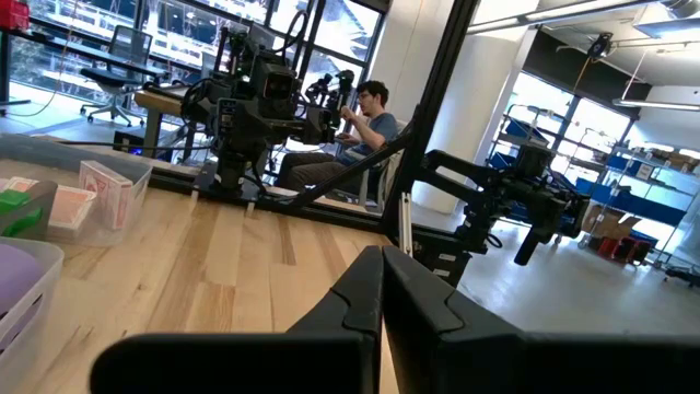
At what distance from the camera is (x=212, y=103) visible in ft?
2.544

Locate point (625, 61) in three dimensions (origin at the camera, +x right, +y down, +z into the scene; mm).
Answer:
(3587, -1821, 4602)

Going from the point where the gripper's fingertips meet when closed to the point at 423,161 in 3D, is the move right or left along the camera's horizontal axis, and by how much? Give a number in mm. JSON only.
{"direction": "right", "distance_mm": 155}

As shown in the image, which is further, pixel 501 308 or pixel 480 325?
pixel 501 308

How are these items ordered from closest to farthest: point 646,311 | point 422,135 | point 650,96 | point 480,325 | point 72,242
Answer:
point 480,325 < point 72,242 < point 422,135 < point 646,311 < point 650,96

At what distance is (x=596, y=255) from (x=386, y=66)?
4.075 metres

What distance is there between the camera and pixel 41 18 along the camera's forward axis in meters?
3.720

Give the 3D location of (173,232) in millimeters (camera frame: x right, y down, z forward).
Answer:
(-268, 48, 528)

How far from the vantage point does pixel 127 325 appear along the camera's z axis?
0.334 m

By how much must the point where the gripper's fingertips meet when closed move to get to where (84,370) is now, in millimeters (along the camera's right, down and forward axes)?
(-222, 116, 169)

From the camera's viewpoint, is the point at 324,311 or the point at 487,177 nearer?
the point at 324,311

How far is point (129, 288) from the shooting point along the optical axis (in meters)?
0.385

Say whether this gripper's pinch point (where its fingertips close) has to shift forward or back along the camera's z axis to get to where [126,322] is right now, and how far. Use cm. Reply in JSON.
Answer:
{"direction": "forward", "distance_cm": 22.8}

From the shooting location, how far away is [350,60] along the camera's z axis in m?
4.511

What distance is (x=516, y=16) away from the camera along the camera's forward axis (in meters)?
3.542

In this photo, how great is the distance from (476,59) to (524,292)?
2.685 meters

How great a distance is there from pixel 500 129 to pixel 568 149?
110.6cm

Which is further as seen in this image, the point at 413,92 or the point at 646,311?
the point at 413,92

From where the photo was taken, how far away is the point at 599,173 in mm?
4959

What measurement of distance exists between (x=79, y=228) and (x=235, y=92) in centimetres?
32.2

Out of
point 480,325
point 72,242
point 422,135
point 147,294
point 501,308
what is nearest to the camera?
point 480,325

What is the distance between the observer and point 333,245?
2.187ft

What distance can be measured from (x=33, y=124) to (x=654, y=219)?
7381 mm

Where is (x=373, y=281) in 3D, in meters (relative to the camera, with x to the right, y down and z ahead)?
(0.005, 0.018, 0.079)

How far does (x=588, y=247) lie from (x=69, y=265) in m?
6.293

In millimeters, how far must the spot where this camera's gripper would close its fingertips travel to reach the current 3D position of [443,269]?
807

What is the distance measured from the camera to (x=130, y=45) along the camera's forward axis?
3991mm
